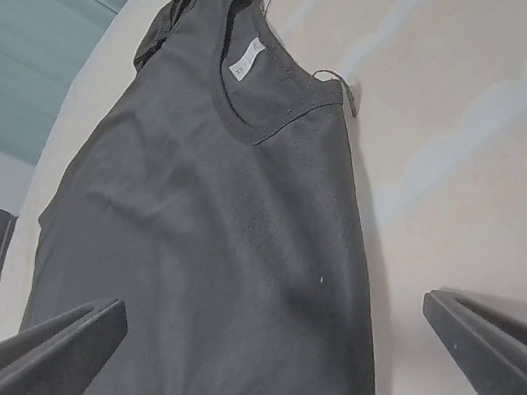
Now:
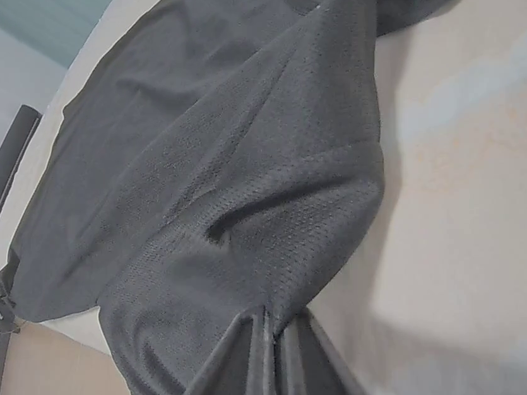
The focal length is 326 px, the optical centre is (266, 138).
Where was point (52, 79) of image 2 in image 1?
[19, 179]
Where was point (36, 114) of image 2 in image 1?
[9, 216]
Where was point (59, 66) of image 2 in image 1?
[24, 165]
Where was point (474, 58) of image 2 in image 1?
[375, 183]
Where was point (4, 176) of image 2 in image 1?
out of view
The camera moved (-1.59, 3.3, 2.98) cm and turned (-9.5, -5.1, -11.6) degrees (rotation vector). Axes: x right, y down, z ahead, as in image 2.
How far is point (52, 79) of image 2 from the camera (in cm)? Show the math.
In image 1: (19, 179)
Lens distortion: too large to triangulate
Depth ≈ 242.0 cm
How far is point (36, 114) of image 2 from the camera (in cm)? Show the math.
In image 1: (9, 216)
Lens distortion: too large to triangulate
Depth ≈ 221.9 cm
